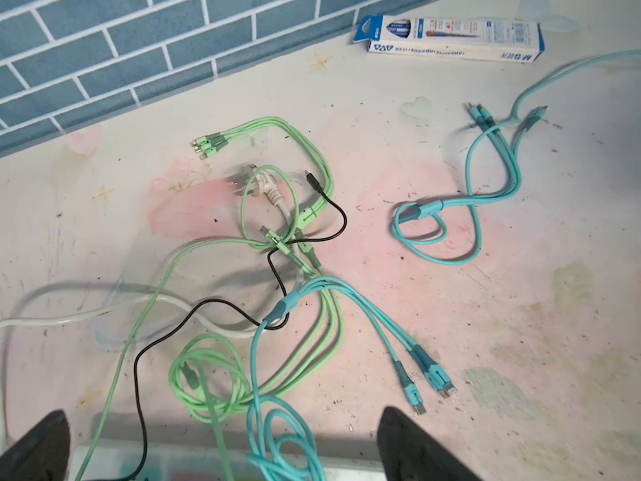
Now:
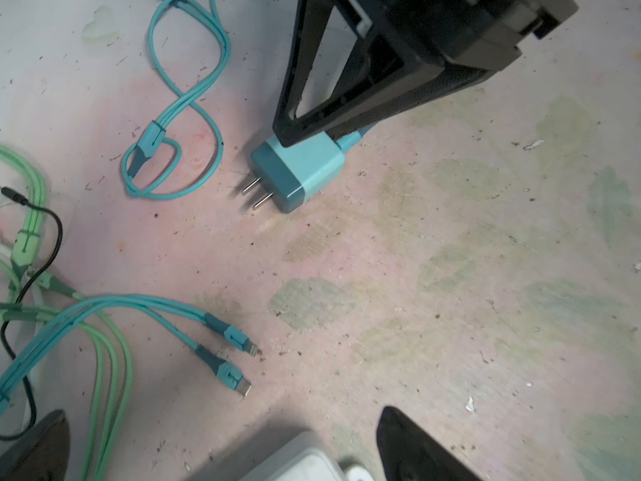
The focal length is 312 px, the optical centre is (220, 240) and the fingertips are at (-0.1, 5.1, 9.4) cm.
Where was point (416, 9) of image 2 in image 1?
out of view
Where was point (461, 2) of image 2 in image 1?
out of view
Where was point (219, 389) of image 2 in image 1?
[398, 398]
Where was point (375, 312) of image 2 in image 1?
[547, 434]
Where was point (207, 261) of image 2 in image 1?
[427, 312]
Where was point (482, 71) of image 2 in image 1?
out of view
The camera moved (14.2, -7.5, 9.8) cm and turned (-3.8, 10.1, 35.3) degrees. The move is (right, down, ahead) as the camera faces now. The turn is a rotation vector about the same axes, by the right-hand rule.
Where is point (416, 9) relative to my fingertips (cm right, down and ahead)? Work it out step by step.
Same point in image 1: out of view, so can't triangulate
Estimated depth ≈ 10.3 cm
Right of the camera ≈ 6.5 cm
Down from the camera ≈ -7.1 cm
From the fingertips = (right, down, depth) − fingertips = (6.5, -7.1, 10.3) − (-0.1, 5.1, 9.4) = (6.6, -12.2, 0.9) cm
Between the fingers? no
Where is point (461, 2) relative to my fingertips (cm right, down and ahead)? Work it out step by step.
Same point in image 1: out of view, so can't triangulate
Estimated depth ≈ 9.6 cm
Right of the camera ≈ 7.4 cm
Down from the camera ≈ -6.9 cm
From the fingertips = (right, down, depth) − fingertips = (7.4, -6.9, 9.6) − (-0.1, 5.1, 9.4) = (7.5, -12.0, 0.2) cm
Between the fingers? no
